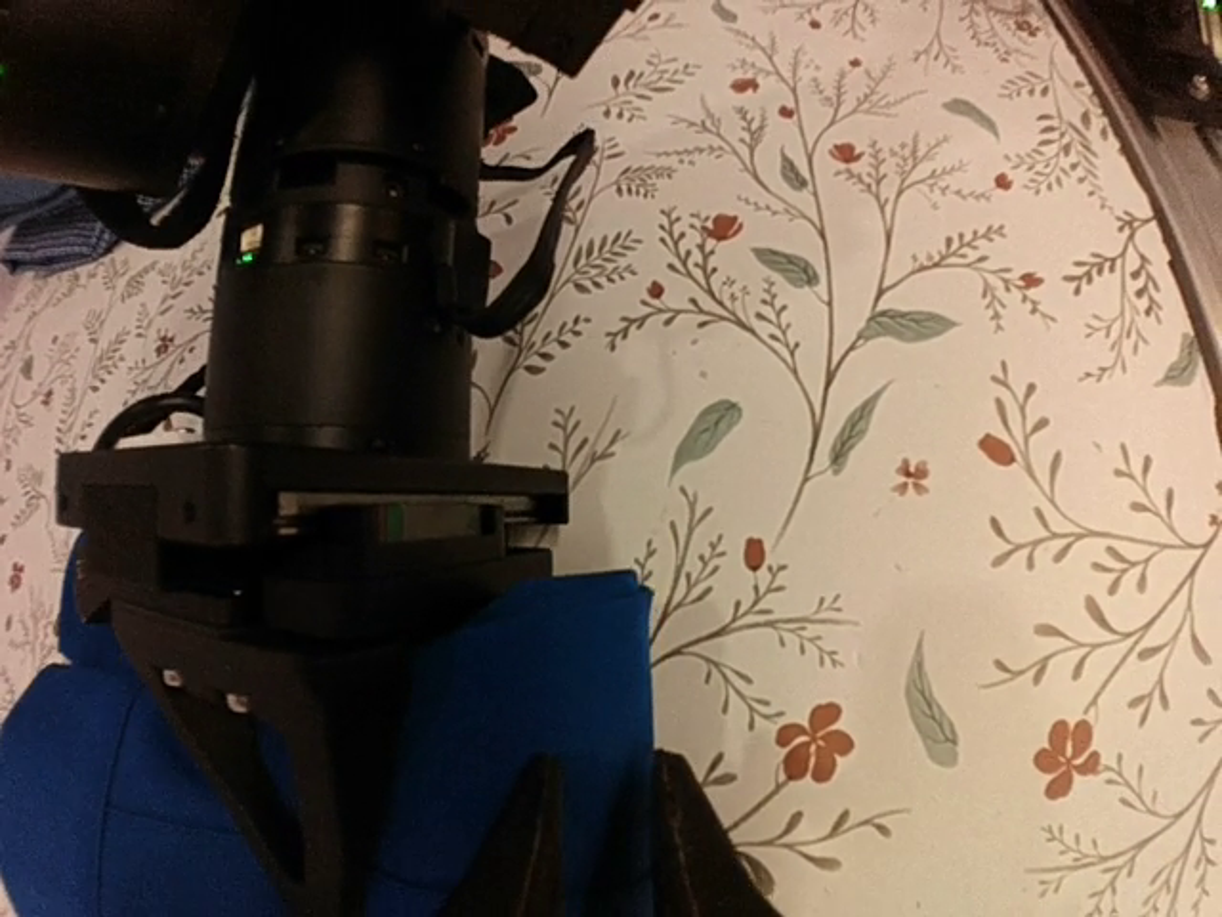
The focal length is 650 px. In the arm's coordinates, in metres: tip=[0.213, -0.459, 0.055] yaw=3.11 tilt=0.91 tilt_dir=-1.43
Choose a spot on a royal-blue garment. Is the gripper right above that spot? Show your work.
Royal-blue garment: pixel (117, 830)
Spot straight below the gripper: (615, 777)
Error right in the picture ≈ -0.117 m
Error up in the picture ≈ -0.029 m
Picture right, in the arm's axes = (cos(yaw), sin(yaw)) = (cos(3.11), sin(3.11)) = (-1.000, 0.032)
Picture up, in the arm's axes = (-sin(yaw), cos(yaw)) = (-0.032, -1.000)
Move = error right × picture right + error up × picture up = -0.117 × (-1.000, 0.032) + (-0.029) × (-0.032, -1.000) = (0.118, 0.025) m
Goal = tip + move = (0.213, -0.459) + (0.118, 0.025) = (0.331, -0.434) m
Length of the move = √(0.118² + 0.025²) = 0.121 m
Lined up (within 0.02 m)? 0.121 ≥ 0.02, so no
